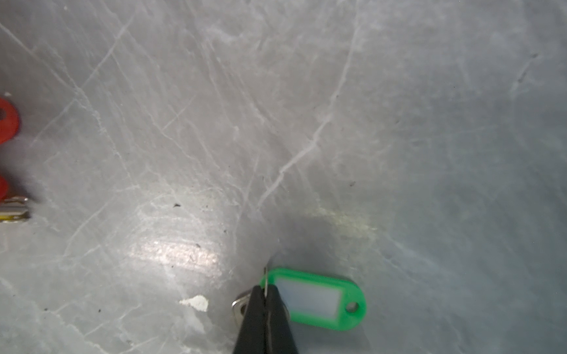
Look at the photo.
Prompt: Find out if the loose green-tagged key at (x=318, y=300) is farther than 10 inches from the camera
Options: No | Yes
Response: No

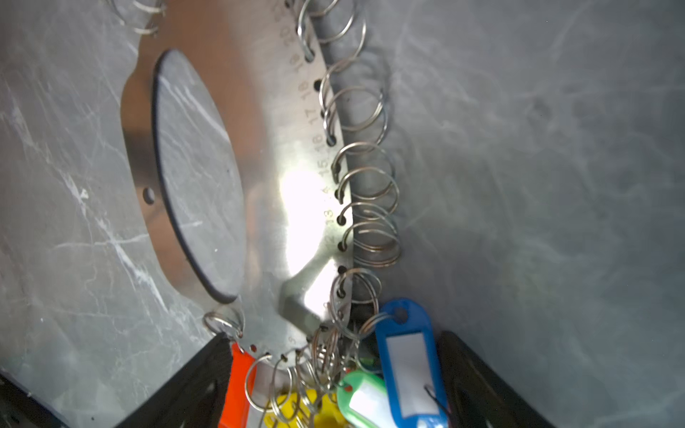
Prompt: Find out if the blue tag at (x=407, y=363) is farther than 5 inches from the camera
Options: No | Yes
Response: No

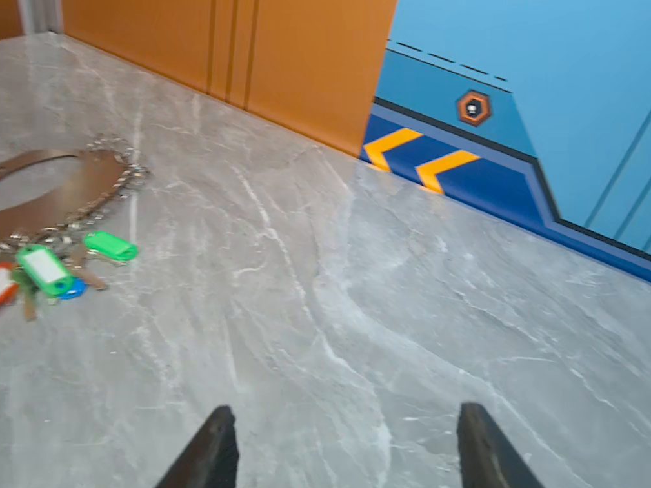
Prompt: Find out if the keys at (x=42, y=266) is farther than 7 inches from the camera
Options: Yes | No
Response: Yes

